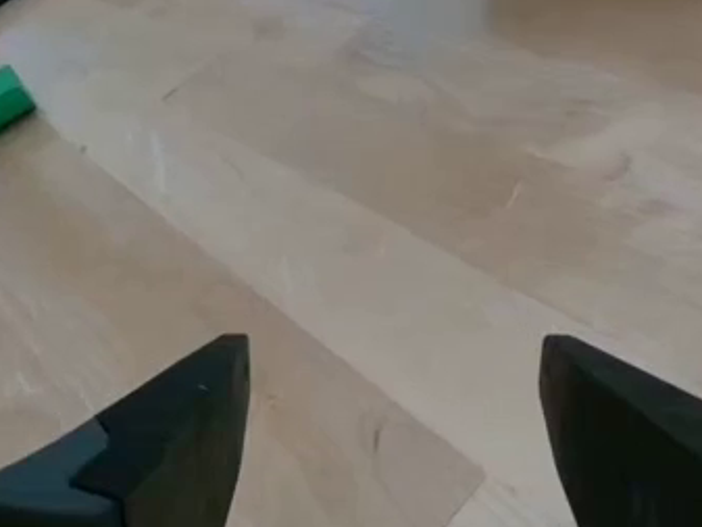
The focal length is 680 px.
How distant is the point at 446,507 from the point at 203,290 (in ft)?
0.375

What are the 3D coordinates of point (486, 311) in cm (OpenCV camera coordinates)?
(3.7, 1.3, 18.9)

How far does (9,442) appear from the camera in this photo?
0.700 feet

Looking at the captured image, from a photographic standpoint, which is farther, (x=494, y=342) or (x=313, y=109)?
(x=313, y=109)

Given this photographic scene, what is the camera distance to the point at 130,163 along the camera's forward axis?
0.997 feet

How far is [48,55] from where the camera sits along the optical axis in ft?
1.405

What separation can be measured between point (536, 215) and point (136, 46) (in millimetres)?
284

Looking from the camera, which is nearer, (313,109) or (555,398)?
(555,398)

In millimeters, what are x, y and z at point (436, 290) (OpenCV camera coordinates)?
(25, 8, 200)

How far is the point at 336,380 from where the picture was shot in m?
0.190

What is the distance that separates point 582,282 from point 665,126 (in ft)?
0.219

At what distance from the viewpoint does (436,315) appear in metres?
0.194

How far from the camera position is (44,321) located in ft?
0.813

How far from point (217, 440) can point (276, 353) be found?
116 mm

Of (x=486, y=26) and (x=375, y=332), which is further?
(x=486, y=26)

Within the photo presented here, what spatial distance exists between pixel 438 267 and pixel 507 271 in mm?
21

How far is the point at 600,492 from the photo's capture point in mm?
89

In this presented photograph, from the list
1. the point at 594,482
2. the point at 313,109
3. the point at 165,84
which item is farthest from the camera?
the point at 165,84

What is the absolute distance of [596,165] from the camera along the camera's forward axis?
212 mm

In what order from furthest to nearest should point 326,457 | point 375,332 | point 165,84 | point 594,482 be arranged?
point 165,84 > point 375,332 > point 326,457 > point 594,482

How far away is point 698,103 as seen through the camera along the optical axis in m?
0.216

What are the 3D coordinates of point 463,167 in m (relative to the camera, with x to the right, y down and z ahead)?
(0.038, -0.033, 0.231)

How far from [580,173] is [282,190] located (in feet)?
0.348
